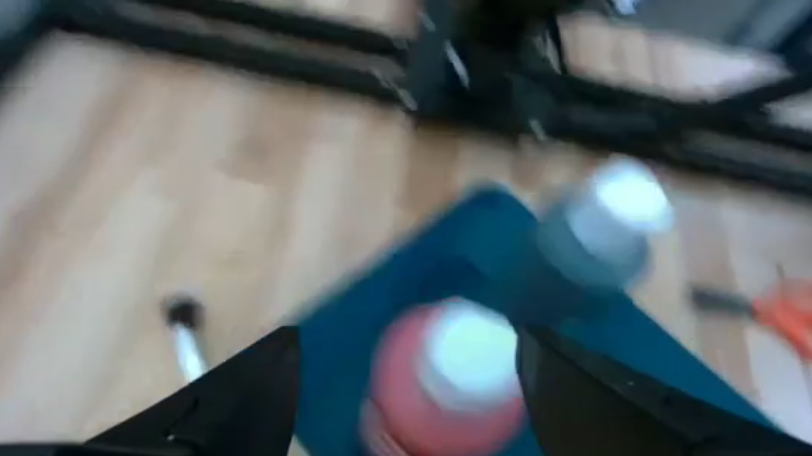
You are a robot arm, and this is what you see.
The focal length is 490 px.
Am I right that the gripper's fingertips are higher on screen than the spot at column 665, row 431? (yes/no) yes
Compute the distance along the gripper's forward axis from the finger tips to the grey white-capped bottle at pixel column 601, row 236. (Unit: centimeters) 7.5
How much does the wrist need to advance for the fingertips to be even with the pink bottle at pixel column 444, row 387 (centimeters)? 2.6
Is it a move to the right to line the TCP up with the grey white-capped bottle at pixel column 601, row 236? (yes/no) yes
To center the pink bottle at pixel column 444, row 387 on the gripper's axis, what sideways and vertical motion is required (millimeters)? right 11, down 28
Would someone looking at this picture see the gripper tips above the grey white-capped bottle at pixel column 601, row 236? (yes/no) no
